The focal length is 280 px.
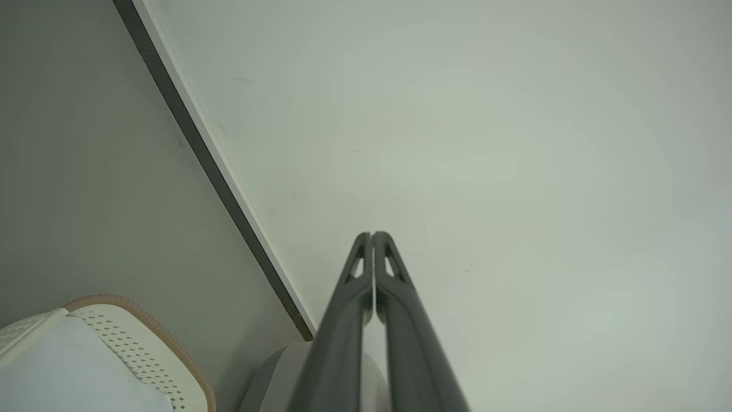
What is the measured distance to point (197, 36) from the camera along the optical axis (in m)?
0.541

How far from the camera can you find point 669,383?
918 millimetres

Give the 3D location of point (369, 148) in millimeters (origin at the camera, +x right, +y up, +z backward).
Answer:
(5, 156, -625)

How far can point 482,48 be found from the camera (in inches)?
20.02

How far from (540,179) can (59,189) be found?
2.885 feet

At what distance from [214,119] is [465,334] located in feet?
3.062

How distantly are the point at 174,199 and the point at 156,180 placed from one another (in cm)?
5.1

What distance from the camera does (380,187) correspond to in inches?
26.37

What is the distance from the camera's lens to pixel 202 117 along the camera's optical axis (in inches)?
24.32

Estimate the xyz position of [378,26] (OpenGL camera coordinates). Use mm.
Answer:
(20, 353, -508)

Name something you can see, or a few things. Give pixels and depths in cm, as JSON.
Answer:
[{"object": "wall", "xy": [515, 142], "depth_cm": 58.6}]

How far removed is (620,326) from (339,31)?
1.101m

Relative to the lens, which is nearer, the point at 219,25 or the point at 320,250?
the point at 219,25

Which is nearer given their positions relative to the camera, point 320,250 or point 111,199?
point 111,199

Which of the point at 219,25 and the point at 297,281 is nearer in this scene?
the point at 219,25

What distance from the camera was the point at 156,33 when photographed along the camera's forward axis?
534mm

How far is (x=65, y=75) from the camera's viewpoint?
0.419 meters

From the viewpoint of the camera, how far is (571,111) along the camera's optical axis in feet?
1.775
